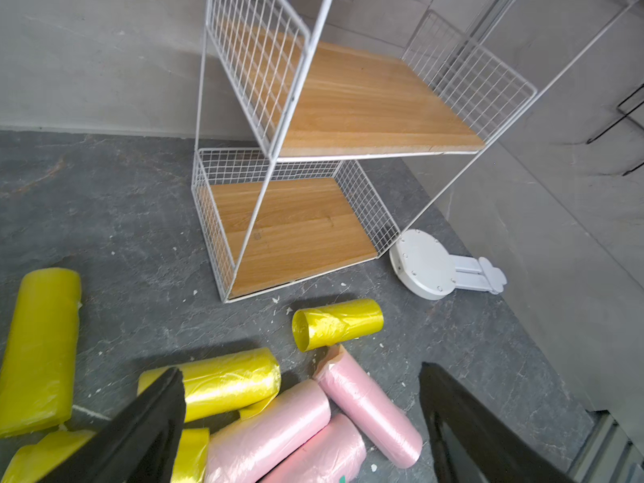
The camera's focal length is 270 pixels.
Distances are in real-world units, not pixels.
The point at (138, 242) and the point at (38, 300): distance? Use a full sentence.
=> The 3D distance between the point at (138, 242) and the point at (38, 300) comes to 12.3 cm.
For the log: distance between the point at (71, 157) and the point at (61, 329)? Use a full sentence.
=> Measured in 3D, the distance from the point at (71, 157) to the point at (61, 329) is 26.5 cm.
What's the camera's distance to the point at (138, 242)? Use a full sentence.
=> Relative to the camera, the point at (138, 242) sits at a depth of 35.3 cm.
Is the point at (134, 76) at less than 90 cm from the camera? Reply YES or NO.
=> YES
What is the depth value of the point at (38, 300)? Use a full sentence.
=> The distance between the lens and the point at (38, 300) is 24.3 cm.
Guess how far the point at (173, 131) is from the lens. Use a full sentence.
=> The point at (173, 131) is at a depth of 49.8 cm.
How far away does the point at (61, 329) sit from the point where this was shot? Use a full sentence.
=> The depth of the point at (61, 329) is 24.4 cm.
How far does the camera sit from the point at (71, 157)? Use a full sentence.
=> The point at (71, 157) is at a depth of 37.3 cm.
